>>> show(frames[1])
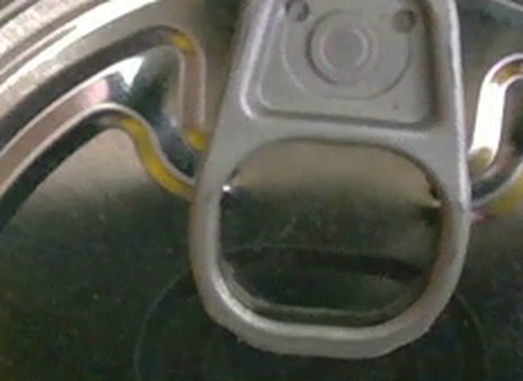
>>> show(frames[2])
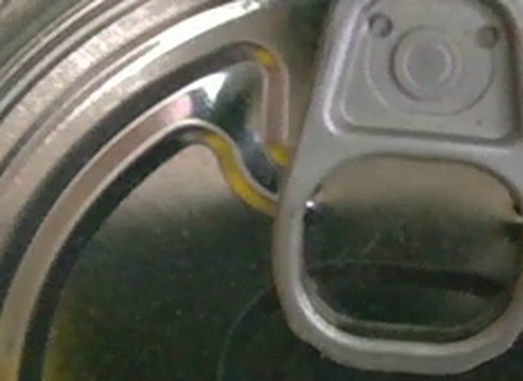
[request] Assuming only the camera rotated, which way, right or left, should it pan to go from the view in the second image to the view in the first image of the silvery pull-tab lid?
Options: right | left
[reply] right
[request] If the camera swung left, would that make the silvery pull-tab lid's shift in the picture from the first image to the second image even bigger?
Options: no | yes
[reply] yes
